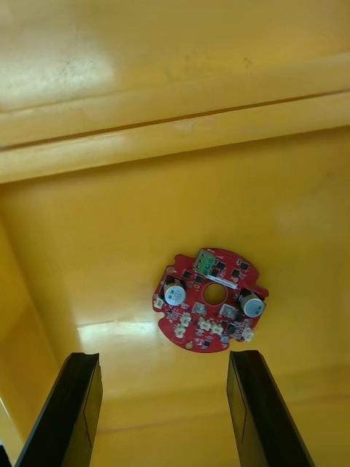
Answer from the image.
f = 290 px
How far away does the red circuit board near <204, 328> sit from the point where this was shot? The camera is 227 millimetres from the red circuit board near <204, 328>.
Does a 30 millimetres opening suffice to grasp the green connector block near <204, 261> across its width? yes
